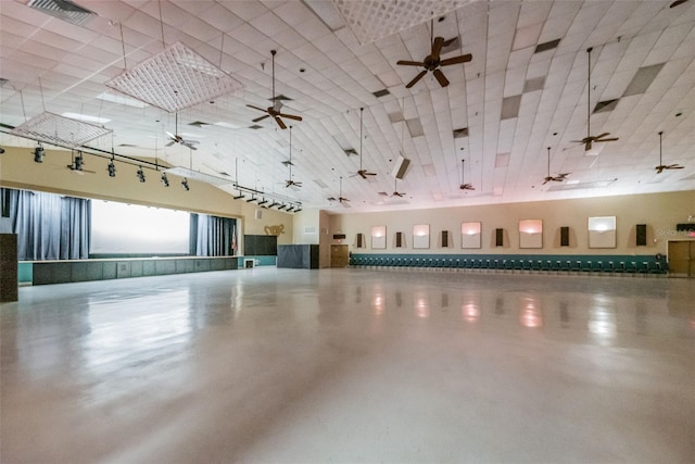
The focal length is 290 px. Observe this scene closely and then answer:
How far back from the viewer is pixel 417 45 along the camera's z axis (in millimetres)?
5402

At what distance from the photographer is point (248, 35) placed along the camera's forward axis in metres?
4.96

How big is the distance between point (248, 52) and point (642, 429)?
6.98m

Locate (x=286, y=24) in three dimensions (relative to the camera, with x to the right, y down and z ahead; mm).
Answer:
(-1005, -3399, 4766)

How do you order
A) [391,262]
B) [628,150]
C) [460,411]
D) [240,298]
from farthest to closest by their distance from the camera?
[391,262] > [628,150] > [240,298] > [460,411]

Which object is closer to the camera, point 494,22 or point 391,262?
point 494,22

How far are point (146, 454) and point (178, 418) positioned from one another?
37cm

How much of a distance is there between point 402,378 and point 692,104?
35.0ft

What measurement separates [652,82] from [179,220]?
18396 mm

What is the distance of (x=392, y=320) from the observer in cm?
506

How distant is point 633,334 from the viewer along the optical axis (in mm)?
4211

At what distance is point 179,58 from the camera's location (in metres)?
4.15

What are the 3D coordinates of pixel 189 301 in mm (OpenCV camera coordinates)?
(-3716, 1635, 6840)

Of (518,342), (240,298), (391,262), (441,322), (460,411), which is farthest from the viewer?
(391,262)

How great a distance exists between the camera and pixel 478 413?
2.18 metres

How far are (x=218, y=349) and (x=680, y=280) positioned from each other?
55.1 feet

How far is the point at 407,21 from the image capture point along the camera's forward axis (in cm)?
355

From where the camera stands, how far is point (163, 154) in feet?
43.0

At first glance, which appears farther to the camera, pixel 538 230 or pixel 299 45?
pixel 538 230

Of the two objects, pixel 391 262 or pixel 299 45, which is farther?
pixel 391 262

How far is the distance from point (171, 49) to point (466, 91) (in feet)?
21.1

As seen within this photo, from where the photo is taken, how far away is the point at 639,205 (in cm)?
1353

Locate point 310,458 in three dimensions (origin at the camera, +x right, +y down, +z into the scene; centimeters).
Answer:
(-22, 135, 173)
